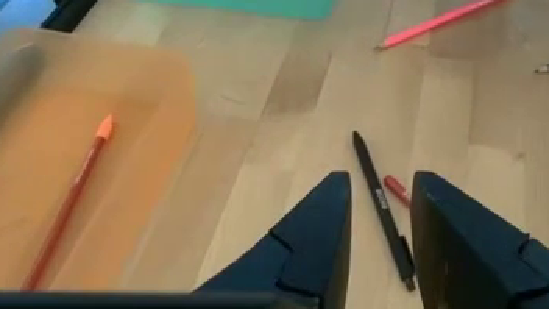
Prompt: Sweeping your gaze down the frame from its upper edge, which would you notice first, the black pen at (396,241) or the orange pencil at (105,130)?
A) the orange pencil
B) the black pen
Response: A

Prompt: Is this statement true or false: the orange pencil at (105,130) is not to the right of the black pen at (396,241)?
A) true
B) false
Response: A

Prompt: Suppose something hits the orange pencil at (105,130) on the side opposite the black pen at (396,241). Does the orange pencil at (105,130) move right or left in the image?
A) left
B) right
Response: B

